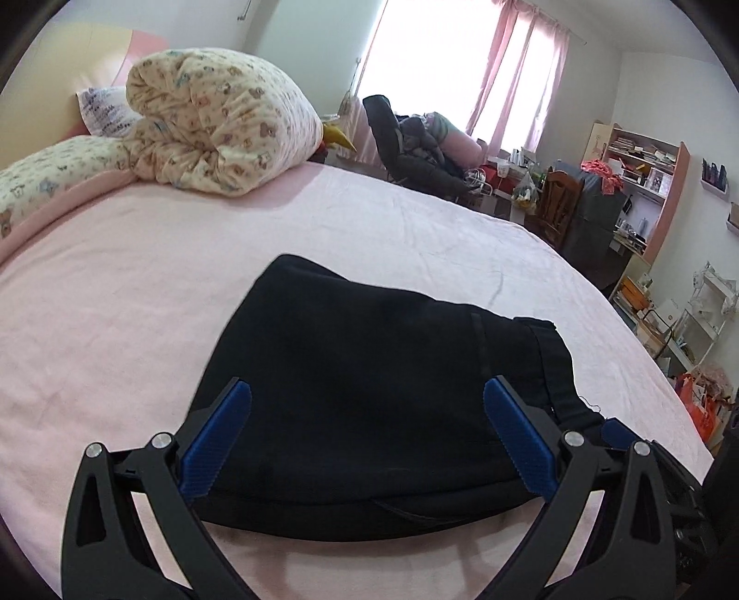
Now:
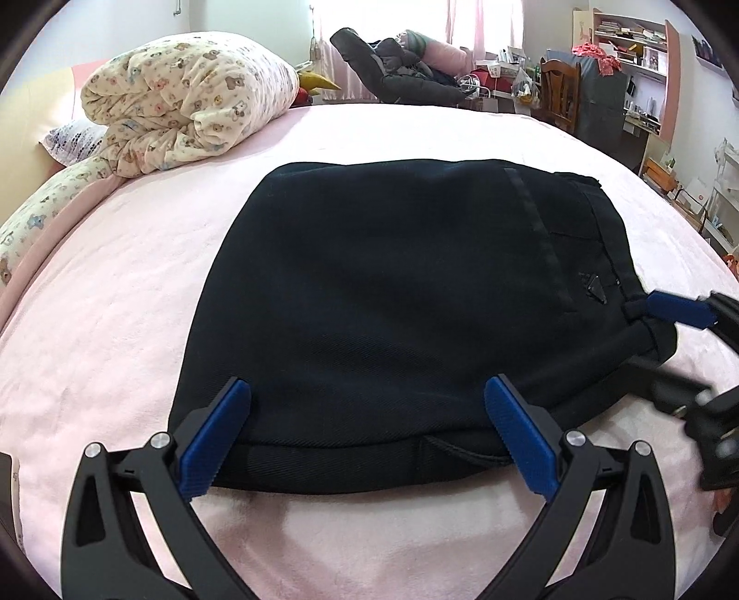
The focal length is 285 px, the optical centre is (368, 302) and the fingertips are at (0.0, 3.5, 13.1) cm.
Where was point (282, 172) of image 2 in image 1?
[294, 265]
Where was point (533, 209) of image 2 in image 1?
[486, 357]
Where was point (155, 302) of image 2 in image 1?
[156, 347]
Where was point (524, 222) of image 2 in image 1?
[475, 367]
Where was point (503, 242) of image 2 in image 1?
[453, 382]
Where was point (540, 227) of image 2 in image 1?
[487, 370]
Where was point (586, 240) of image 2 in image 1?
[528, 378]
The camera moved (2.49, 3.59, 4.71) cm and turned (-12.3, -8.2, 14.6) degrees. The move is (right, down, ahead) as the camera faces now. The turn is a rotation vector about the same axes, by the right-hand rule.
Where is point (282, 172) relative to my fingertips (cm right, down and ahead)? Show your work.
Same point in image 1: (294, 265)
Lens distortion: too large to triangulate
Depth: about 21.8 cm
Right of the camera: about -7.4 cm
Down from the camera: about -11.2 cm
Offset = (right, down, depth) - fingertips = (-7.4, -11.2, 21.8) - (0.0, 3.5, 13.1) = (-7.4, -14.7, 8.7) cm
Would closing now pinch that exact spot? no
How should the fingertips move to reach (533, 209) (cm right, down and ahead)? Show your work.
Same point in image 1: (486, 357)
Lens distortion: too large to triangulate
Depth: about 16.7 cm
Right of the camera: about 11.5 cm
Down from the camera: about -6.5 cm
Offset = (right, down, depth) - fingertips = (11.5, -6.5, 16.7) - (0.0, 3.5, 13.1) = (11.5, -10.0, 3.6) cm
Would closing now pinch that exact spot? no
